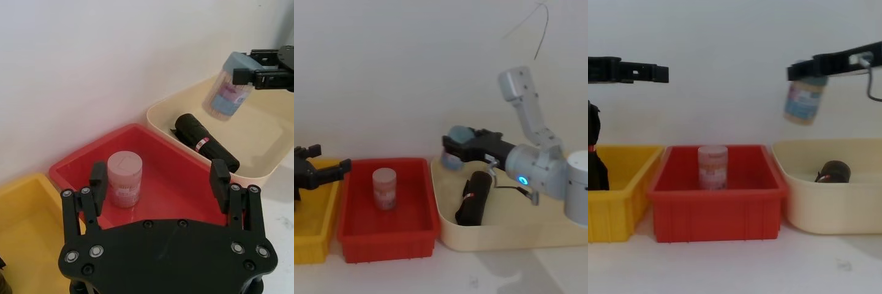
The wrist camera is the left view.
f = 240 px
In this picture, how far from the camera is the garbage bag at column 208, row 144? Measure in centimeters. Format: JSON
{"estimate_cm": 45.8}
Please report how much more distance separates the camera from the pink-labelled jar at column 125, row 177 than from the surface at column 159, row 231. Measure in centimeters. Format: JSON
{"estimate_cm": 22.5}
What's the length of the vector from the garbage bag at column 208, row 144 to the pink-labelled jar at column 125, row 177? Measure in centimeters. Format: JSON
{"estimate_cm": 19.9}
